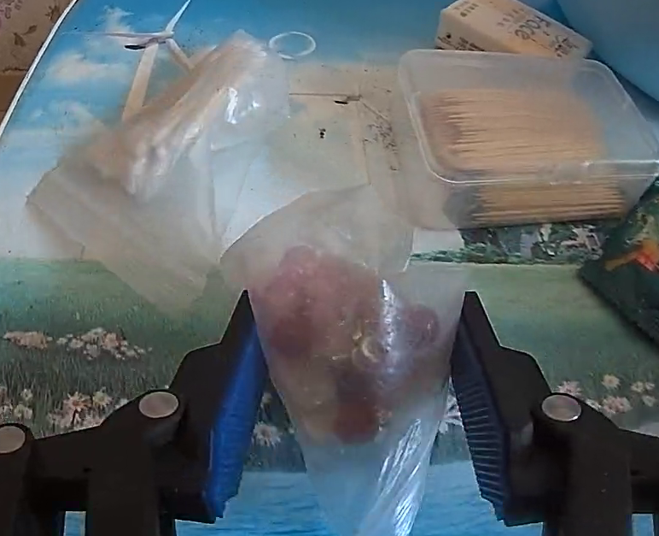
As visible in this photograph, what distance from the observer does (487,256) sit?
0.538 feet

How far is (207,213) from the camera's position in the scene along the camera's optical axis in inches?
6.54

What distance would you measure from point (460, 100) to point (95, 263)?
0.129 metres

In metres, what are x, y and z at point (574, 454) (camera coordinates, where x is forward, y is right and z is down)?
(0.068, 0.035, 0.029)

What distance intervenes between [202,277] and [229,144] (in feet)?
0.154

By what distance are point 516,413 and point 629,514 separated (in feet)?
0.088

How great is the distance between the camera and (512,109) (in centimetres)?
16.0

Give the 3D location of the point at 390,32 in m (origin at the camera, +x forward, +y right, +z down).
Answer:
(0.228, 0.029, -0.110)

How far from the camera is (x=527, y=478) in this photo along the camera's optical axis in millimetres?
71

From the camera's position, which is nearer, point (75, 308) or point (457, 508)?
point (457, 508)

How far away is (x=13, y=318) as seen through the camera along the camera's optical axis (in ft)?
0.458

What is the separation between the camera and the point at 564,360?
0.145 m

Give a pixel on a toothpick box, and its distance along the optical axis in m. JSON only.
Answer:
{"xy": [524, 138], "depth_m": 0.153}

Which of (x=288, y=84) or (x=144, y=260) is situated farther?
(x=288, y=84)

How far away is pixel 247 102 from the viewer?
17.0 cm

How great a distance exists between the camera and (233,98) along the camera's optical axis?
164 mm

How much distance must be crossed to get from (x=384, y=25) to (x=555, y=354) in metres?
0.171

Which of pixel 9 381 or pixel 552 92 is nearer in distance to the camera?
pixel 9 381
